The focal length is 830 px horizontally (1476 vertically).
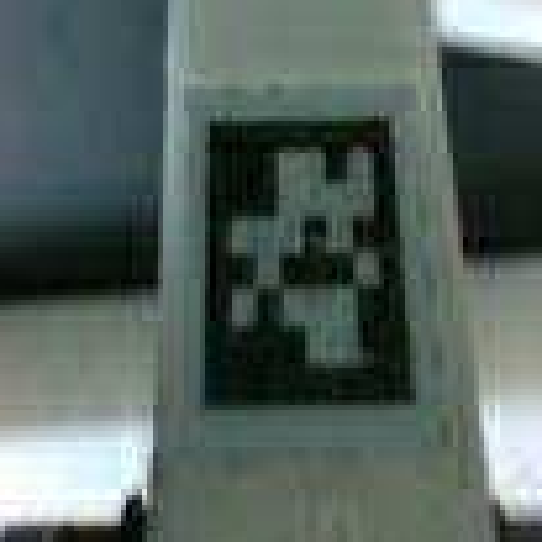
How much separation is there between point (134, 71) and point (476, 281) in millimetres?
90

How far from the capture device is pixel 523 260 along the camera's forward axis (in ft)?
0.694

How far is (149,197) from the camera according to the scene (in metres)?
0.215

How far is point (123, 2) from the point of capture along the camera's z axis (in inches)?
7.67

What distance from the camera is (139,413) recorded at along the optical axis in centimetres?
20.5

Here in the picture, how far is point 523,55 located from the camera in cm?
19.2

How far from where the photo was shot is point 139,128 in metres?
0.207

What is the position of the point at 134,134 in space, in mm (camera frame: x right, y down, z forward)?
(-35, -19, 208)

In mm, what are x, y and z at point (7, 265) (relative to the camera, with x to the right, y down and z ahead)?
(-72, -1, 226)

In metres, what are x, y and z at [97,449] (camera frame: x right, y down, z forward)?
(-0.042, 0.024, 0.205)

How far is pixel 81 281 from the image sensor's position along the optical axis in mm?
226

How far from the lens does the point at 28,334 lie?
8.82 inches

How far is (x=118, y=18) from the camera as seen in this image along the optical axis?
196 mm
